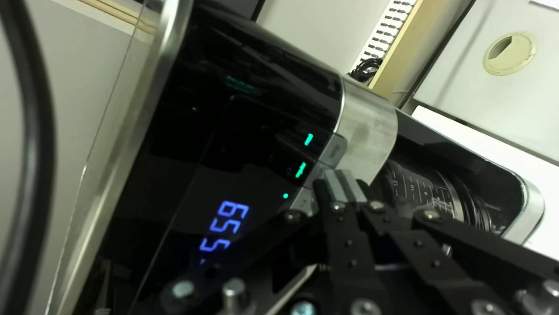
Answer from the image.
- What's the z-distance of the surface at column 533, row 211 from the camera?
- 28.3 cm
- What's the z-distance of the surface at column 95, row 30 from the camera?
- 33.0 cm
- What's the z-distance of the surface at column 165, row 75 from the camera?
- 13.0 cm
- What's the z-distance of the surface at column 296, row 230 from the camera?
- 11.3 cm
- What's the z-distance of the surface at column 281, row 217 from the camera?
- 11.9 cm
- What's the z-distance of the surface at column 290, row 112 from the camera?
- 15.4 cm
